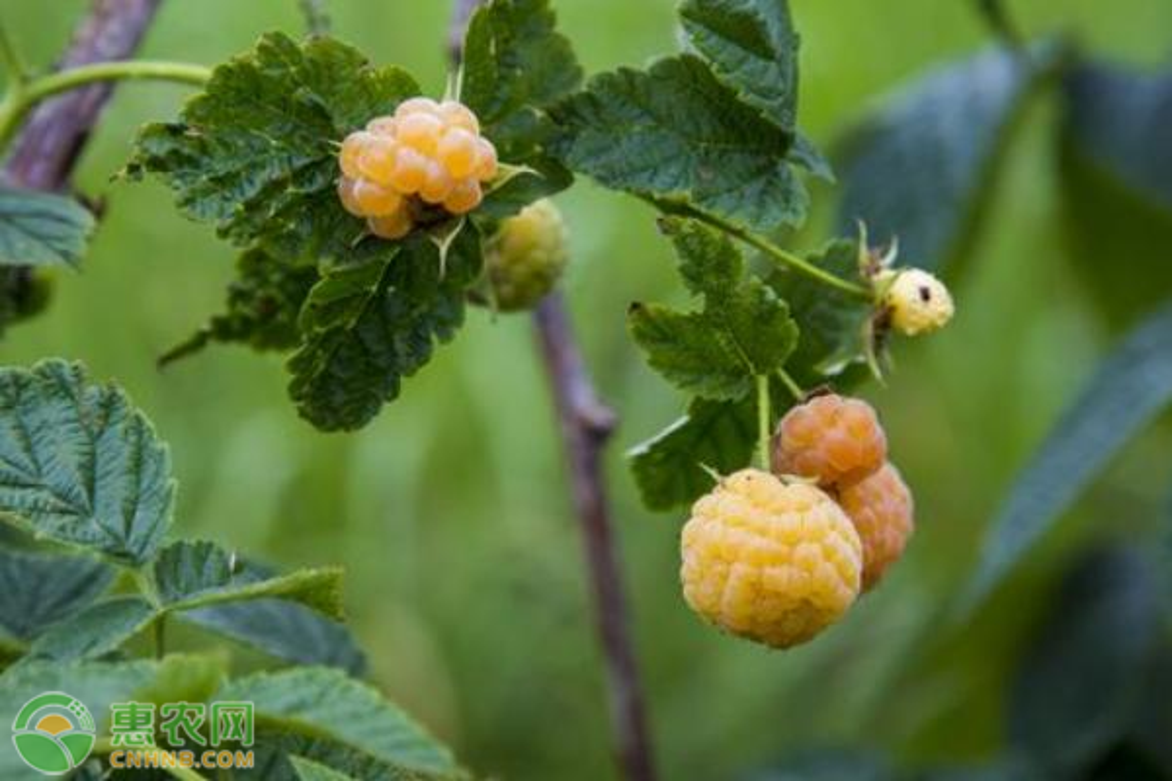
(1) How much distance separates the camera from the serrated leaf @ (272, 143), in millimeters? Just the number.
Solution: 333
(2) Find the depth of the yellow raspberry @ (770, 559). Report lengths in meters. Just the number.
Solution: 0.321
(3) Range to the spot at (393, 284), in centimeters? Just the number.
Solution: 34.3
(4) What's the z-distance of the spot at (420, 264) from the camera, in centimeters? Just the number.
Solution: 34.2
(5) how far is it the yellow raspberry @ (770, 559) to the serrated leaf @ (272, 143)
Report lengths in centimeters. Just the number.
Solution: 6.8
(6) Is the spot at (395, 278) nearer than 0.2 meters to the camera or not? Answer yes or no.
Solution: No.
